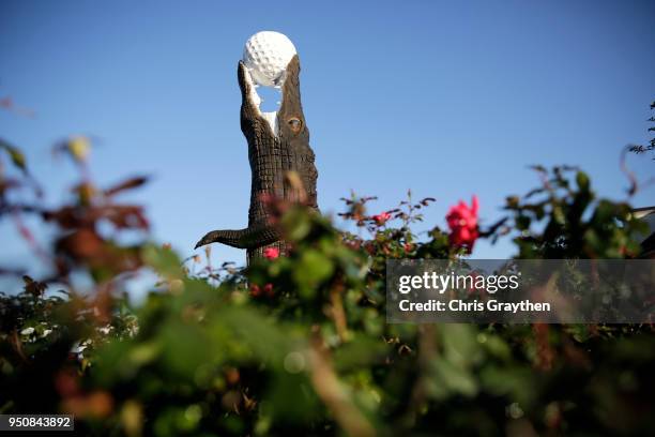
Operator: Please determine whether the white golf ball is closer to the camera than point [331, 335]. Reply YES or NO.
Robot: NO.
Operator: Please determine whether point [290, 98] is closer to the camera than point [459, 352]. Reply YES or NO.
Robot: NO.
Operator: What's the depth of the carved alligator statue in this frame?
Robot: The depth is 2.92 meters.
